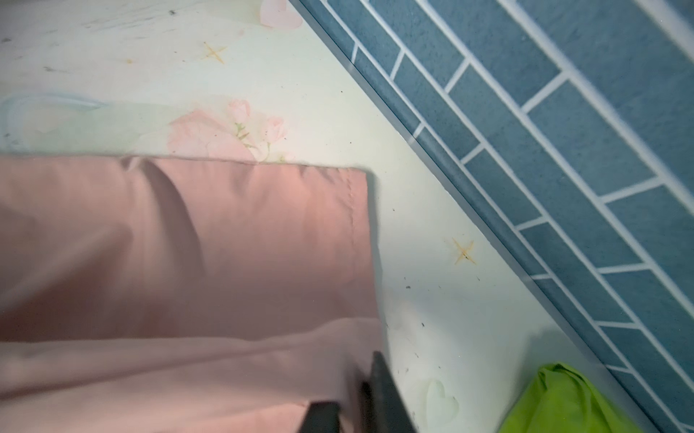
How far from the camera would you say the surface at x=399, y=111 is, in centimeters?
31.0
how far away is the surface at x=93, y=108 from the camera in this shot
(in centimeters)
21.5
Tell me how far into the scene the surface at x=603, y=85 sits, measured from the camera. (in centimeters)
16.0
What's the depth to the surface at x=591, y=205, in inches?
8.0
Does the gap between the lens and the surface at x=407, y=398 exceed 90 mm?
yes
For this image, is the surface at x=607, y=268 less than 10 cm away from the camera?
no
